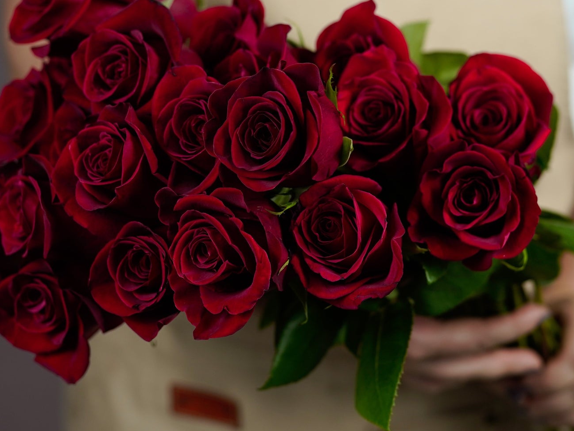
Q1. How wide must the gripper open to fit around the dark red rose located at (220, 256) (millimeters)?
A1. about 68mm

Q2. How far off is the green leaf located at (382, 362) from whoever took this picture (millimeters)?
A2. about 527mm

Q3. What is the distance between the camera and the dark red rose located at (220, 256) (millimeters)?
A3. about 454mm

